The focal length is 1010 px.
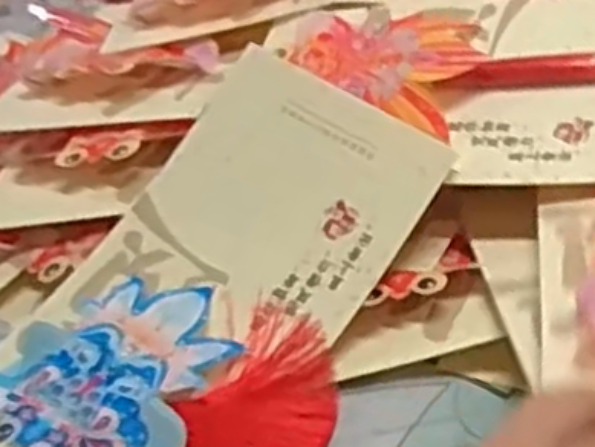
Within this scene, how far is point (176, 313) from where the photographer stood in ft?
2.07

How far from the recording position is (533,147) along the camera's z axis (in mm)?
607

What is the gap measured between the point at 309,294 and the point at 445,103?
151 millimetres

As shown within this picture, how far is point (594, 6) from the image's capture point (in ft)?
2.16

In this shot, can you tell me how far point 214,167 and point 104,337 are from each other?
0.423 ft

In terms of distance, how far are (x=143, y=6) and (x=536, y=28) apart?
32.3cm

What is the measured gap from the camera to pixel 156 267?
66.4 centimetres

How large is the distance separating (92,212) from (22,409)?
15.4 centimetres

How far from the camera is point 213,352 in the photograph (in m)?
0.61

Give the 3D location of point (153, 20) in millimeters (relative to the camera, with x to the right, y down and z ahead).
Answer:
(-108, -160, 841)

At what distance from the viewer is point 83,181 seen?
2.420ft

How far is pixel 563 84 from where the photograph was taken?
0.64 metres

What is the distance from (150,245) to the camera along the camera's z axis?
0.67 meters

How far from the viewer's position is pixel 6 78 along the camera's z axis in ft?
2.84

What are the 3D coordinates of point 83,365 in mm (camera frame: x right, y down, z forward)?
(-115, 79, 610)

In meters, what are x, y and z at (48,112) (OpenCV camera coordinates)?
(-0.170, -0.079, 0.772)

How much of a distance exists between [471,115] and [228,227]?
0.17 metres

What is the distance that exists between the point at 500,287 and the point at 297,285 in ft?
0.40
